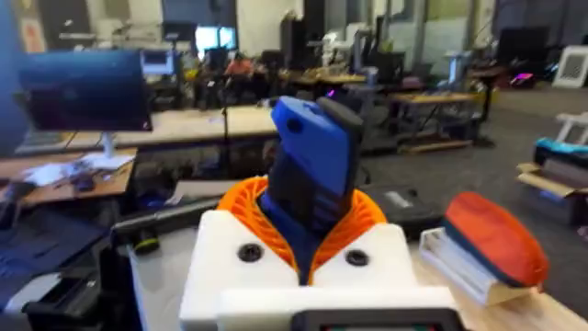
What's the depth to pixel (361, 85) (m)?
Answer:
4.104
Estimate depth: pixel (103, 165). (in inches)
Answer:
64.4
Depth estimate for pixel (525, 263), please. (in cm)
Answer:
56.1
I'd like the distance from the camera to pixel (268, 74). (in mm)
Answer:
4639
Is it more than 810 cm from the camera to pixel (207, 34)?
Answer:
Nope
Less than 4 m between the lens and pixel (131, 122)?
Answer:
Yep
